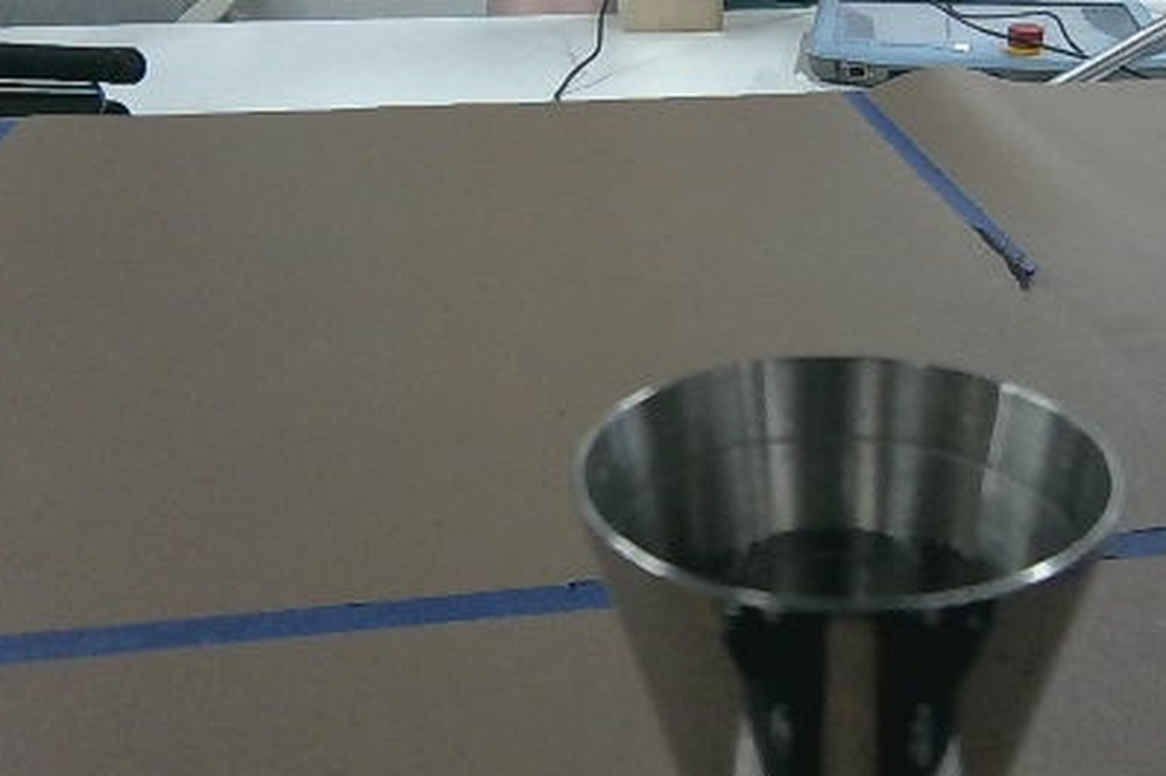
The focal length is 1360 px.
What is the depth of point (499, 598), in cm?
30.0
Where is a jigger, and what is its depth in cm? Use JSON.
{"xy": [842, 546], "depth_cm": 17.8}
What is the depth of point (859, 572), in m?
0.175
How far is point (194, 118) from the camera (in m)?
0.640
